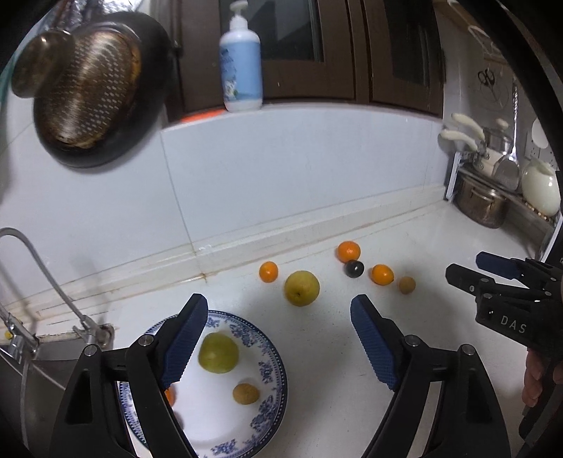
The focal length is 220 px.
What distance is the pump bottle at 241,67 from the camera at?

Around 224 mm.

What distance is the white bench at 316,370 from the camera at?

Around 218 mm.

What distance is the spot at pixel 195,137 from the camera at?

Around 254 mm.

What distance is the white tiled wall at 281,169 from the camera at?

Around 328 mm.

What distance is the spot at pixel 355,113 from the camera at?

Around 315 mm.

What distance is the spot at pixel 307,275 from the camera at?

Around 289 mm.

